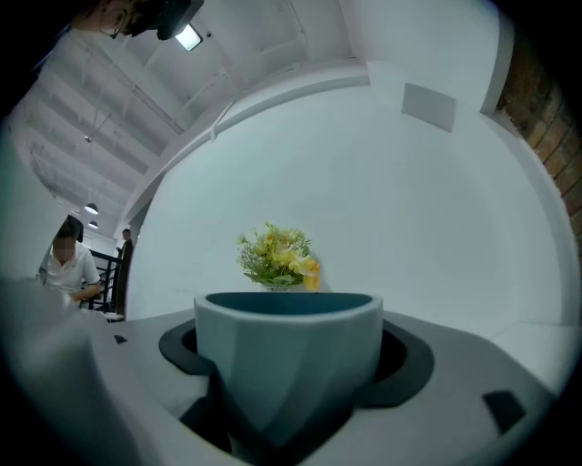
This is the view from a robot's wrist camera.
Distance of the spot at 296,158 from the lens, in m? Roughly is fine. 0.47 metres
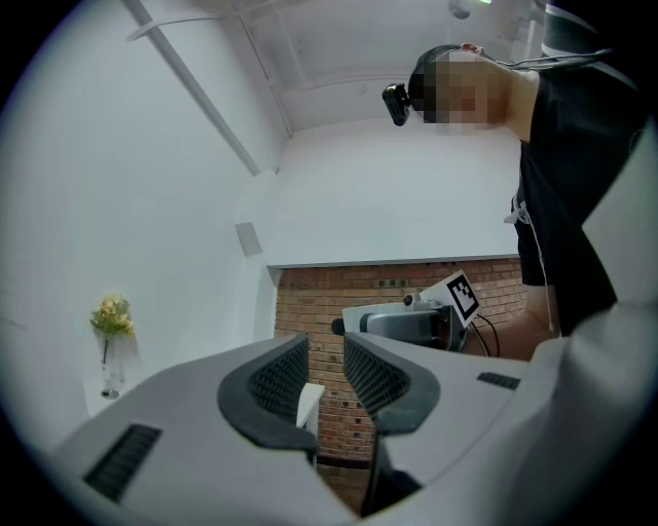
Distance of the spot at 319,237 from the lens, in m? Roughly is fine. 0.95 metres
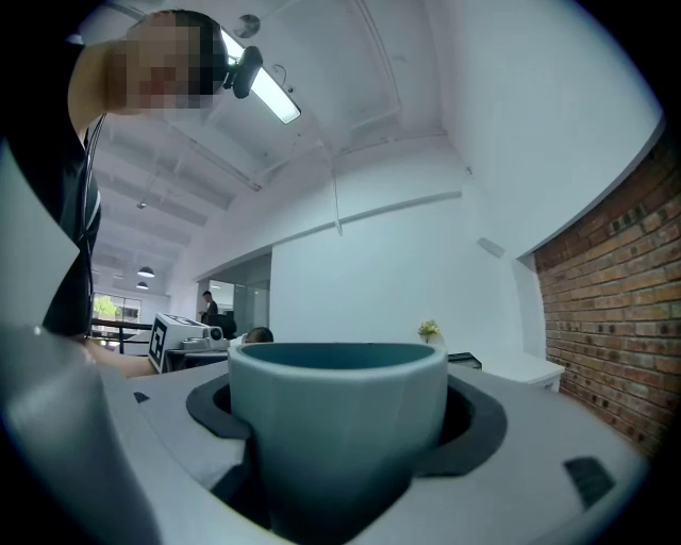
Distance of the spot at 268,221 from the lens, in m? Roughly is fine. 2.16 metres
